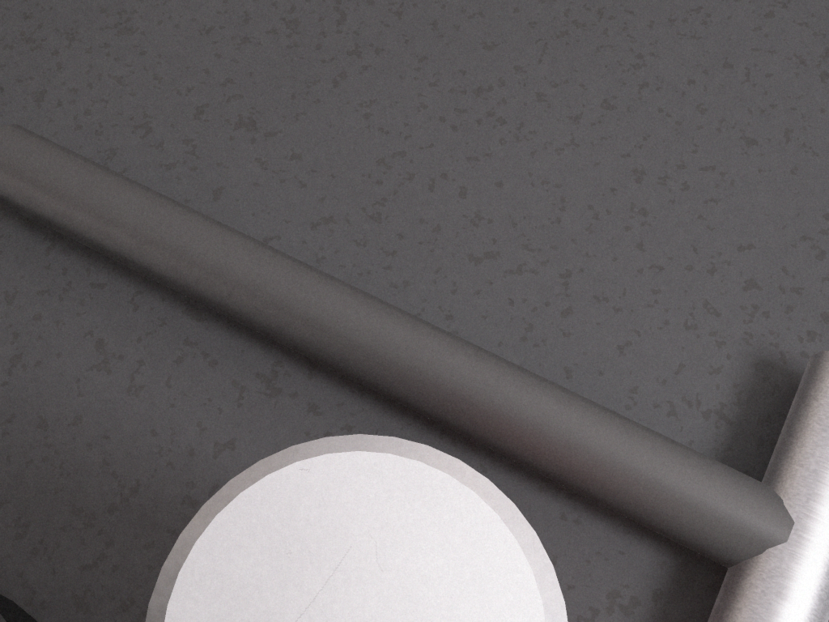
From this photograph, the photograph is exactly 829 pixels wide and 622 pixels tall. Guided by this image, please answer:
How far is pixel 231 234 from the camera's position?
28.4 centimetres

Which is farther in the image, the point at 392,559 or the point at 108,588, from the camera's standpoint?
the point at 108,588

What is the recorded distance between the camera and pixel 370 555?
15.0cm

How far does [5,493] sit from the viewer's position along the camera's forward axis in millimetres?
277

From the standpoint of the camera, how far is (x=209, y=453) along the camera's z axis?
282 mm

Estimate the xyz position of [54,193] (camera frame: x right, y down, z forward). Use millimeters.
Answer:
(-108, -35, 289)

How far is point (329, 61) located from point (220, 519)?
0.221 metres

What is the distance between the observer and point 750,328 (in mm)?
297

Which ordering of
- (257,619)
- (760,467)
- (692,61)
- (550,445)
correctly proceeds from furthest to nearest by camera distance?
(692,61) → (760,467) → (550,445) → (257,619)

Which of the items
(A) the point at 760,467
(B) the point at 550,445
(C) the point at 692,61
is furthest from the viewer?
(C) the point at 692,61

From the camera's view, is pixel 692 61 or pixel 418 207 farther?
pixel 692 61

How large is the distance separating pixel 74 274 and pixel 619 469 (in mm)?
177

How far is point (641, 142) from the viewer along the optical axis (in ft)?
1.062

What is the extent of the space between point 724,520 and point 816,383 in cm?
5.0

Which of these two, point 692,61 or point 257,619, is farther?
point 692,61

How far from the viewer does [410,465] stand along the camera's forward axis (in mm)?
155

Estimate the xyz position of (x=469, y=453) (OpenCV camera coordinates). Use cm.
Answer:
(1.6, 4.1, 28.1)

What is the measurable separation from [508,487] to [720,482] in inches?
2.31

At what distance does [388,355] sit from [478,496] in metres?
0.117

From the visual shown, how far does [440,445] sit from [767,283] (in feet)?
0.378

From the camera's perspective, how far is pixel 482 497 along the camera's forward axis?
0.504 feet

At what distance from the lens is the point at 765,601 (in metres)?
0.240

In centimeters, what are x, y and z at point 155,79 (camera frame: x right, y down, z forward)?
(-9.0, -8.0, 33.5)
